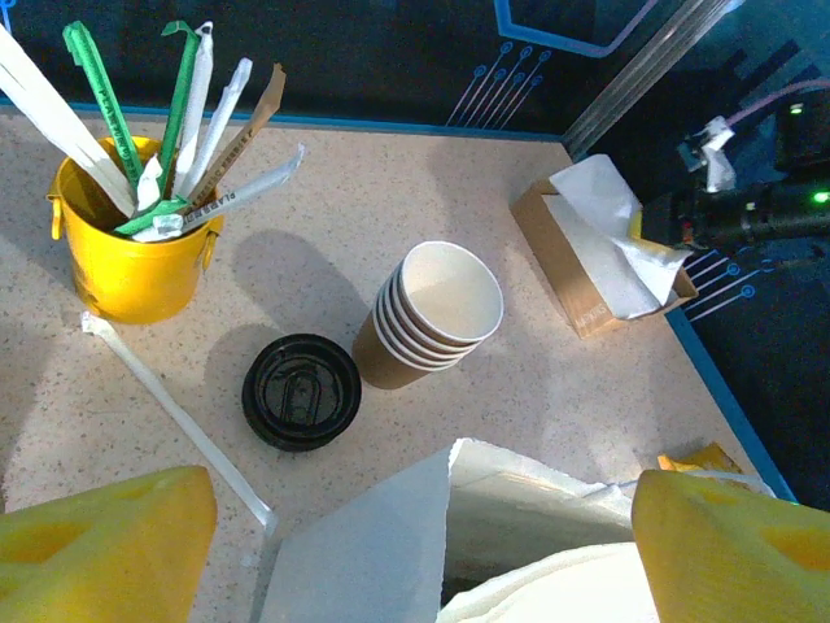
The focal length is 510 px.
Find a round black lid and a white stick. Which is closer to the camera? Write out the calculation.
Round black lid: at (301, 390), depth ≈ 41.1 cm
White stick: at (231, 91), depth ≈ 34.3 cm
Comparison: 34.3 < 41.1
Closer to the camera: white stick
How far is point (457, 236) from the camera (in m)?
0.62
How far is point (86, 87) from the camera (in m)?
0.48
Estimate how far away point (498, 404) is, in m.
0.53
